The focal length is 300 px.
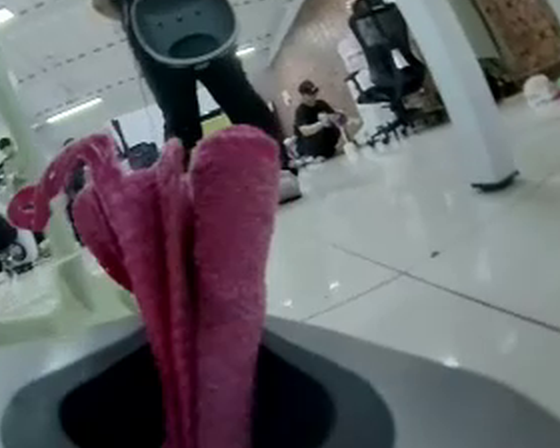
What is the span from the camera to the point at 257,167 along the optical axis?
7.4 cm

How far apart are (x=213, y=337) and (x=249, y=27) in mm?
6317

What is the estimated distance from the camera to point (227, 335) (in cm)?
7.8

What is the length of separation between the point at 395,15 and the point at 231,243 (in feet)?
8.931

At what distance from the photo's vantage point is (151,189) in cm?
7.3

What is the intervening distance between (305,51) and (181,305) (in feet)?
18.316

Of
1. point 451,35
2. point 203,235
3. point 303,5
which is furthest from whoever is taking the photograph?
point 303,5

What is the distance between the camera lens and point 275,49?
5.630 metres

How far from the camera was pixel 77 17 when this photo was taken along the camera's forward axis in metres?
2.716

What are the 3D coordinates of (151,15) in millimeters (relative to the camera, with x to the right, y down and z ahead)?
(-414, -709, 799)

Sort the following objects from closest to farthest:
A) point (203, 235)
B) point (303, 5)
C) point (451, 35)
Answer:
point (203, 235) → point (451, 35) → point (303, 5)

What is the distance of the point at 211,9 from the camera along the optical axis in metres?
0.854

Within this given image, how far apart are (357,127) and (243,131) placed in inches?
162.67

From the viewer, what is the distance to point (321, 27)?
4007 millimetres

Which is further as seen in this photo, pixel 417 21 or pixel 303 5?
pixel 303 5

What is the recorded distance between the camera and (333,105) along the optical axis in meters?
4.746

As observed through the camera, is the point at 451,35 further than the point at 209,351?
Yes

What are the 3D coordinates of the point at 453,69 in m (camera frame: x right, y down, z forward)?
(0.251, -0.200, 0.375)

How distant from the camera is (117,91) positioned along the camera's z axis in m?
5.039

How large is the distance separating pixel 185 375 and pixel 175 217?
0.044m

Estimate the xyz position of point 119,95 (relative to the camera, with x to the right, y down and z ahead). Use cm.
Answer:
(-323.6, -259.8, 515.7)

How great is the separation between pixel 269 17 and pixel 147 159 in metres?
3.643

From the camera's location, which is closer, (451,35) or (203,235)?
(203,235)
